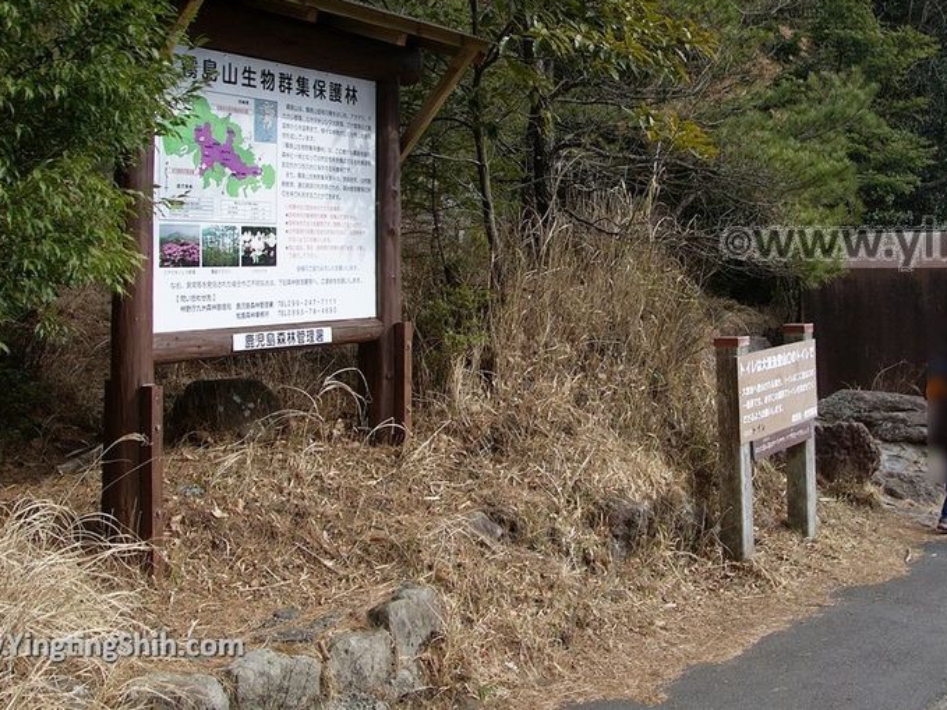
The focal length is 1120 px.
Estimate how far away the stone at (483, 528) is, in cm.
622.3
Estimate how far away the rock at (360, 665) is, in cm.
470.7
